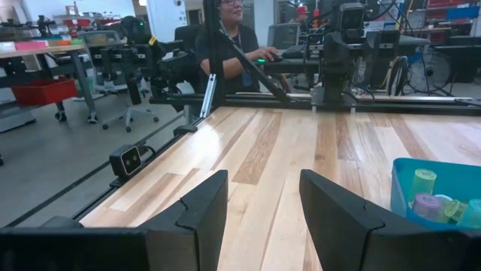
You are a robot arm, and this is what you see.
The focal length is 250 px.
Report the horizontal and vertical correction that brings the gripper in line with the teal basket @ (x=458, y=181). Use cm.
Lining the jaws up with the teal basket @ (x=458, y=181) requires a translation of 26.8cm right and 10.6cm down.

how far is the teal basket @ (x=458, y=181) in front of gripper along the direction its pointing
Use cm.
Only counting the approach direction, the teal basket @ (x=458, y=181) is forward of the fingertip plane by 17.8cm.

